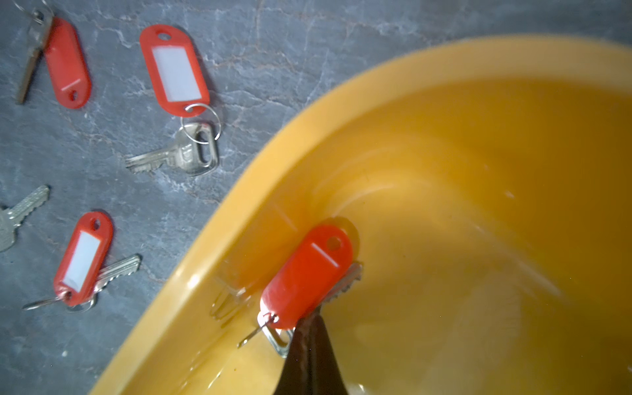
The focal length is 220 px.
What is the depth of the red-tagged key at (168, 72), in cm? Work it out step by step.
Physical size ~ 2.2 cm
Edges: (151, 78), (198, 62)
Apparent size = sqrt((198 - 151)**2 + (78 - 62)**2) = 50 px
Depth = focal length * physical size / apparent size = 220 * 2.2 / 50 = 9.7 cm
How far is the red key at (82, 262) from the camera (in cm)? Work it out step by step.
Physical size ~ 5.0 cm
Edges: (66, 303), (103, 213)
Apparent size = sqrt((103 - 66)**2 + (303 - 213)**2) = 97 px
Depth = focal length * physical size / apparent size = 220 * 5.0 / 97 = 11.3 cm
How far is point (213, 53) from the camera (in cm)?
11.2
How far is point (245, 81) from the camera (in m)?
0.110
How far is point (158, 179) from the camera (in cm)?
11.7
